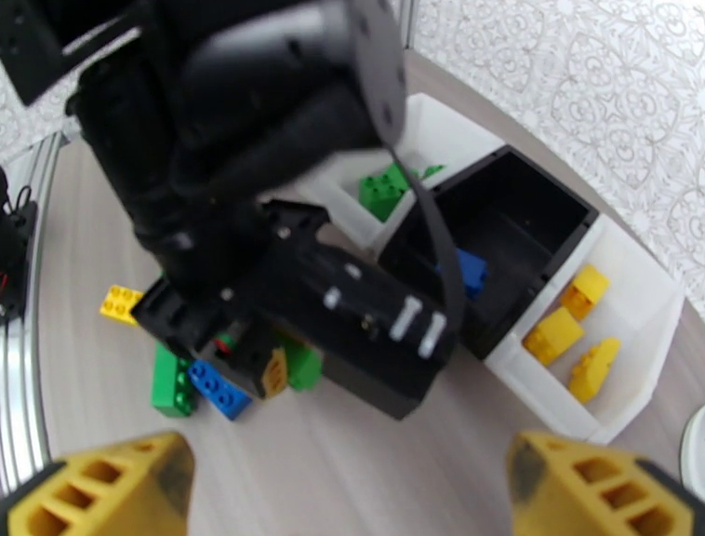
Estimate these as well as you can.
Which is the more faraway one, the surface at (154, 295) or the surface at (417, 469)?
the surface at (417, 469)
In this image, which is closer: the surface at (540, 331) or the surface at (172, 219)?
the surface at (172, 219)
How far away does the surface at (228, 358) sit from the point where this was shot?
~16.4 centimeters
